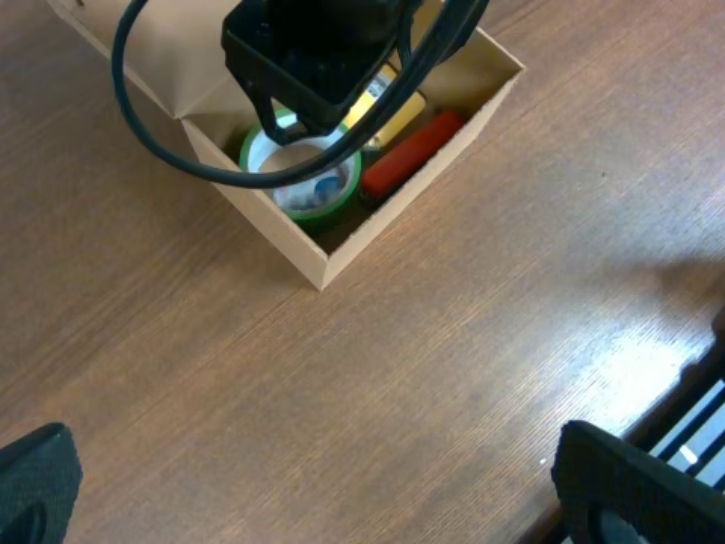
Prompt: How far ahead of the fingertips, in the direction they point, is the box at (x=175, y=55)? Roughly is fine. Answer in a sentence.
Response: Only counting the approach direction, the box at (x=175, y=55) is forward of the fingertip plane by 29 cm.

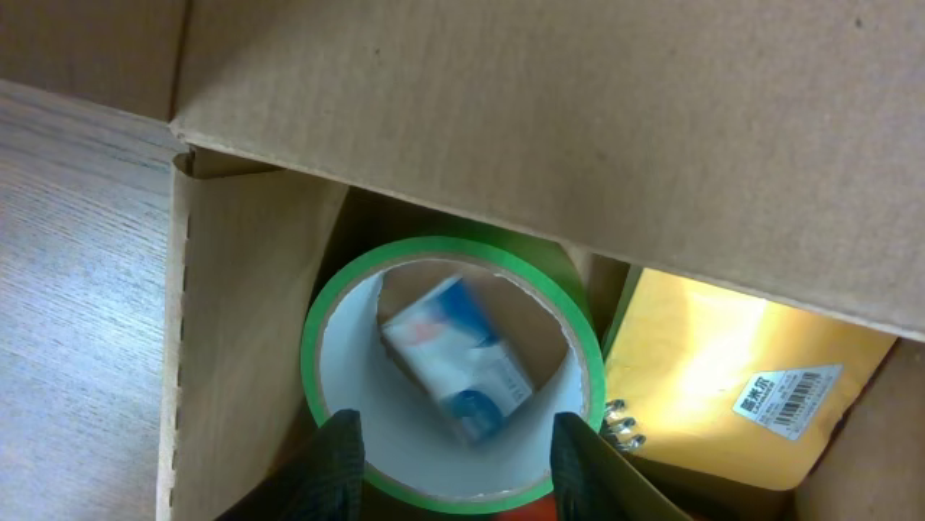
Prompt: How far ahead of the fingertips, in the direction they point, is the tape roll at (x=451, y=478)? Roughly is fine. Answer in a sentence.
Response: Only counting the approach direction, the tape roll at (x=451, y=478) is forward of the fingertip plane by 4 cm.

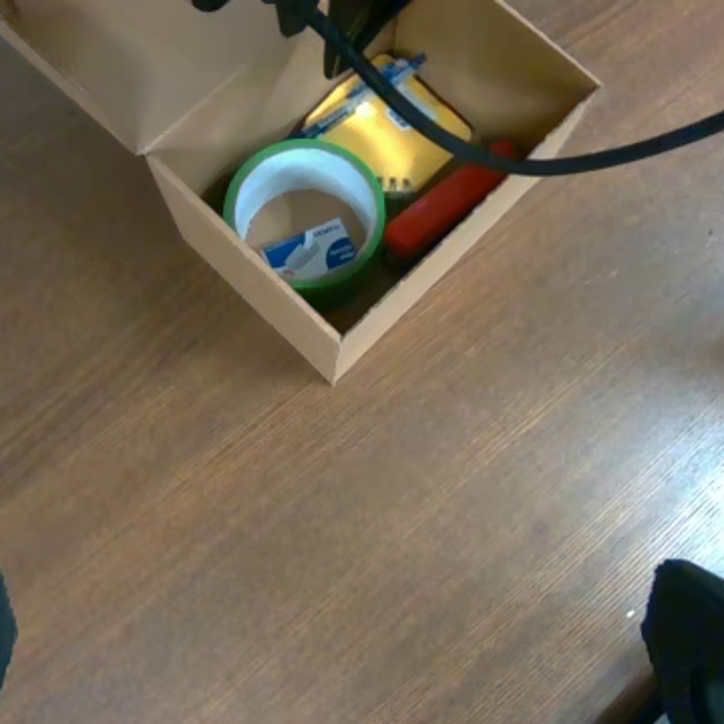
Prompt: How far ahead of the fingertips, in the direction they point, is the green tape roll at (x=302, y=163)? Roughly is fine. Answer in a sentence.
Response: Only counting the approach direction, the green tape roll at (x=302, y=163) is forward of the fingertip plane by 33 cm.

